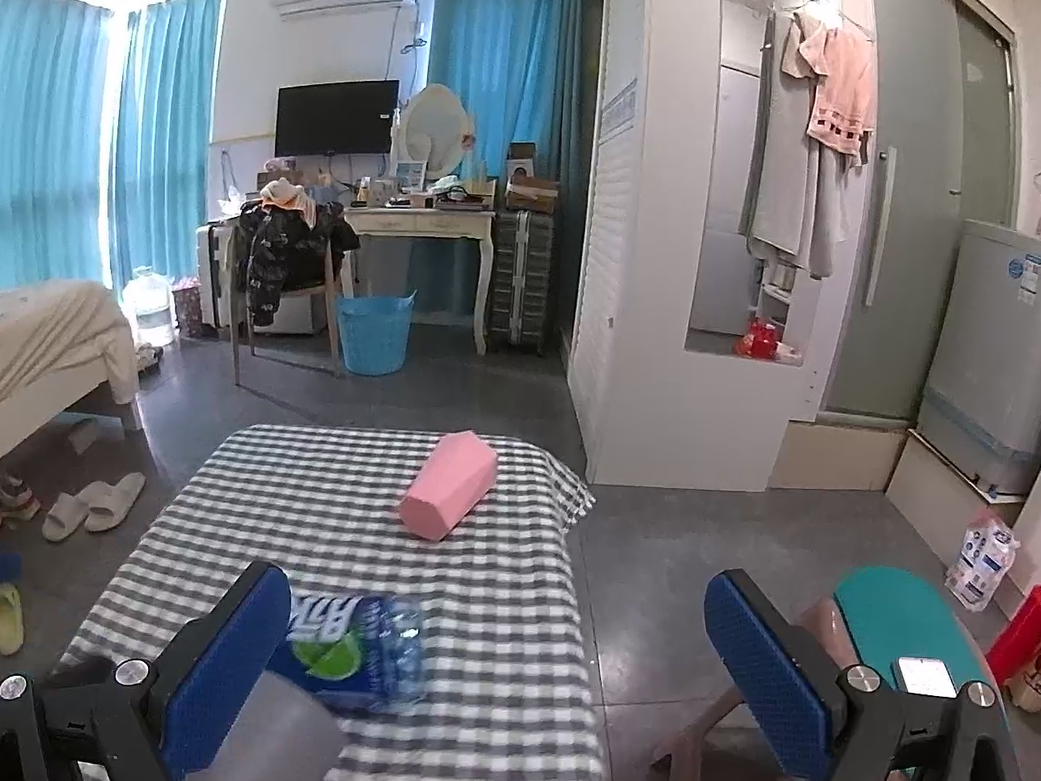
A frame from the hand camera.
The pink faceted box has a width of 6 cm.
The Euclidean distance from the plastic bottle near (146, 298) to the pink faceted box near (457, 473) measures 273 cm.
Seen from the camera, the pink faceted box lies at a depth of 44 cm.
From one end to the other, the pink faceted box is roughly 11 cm.
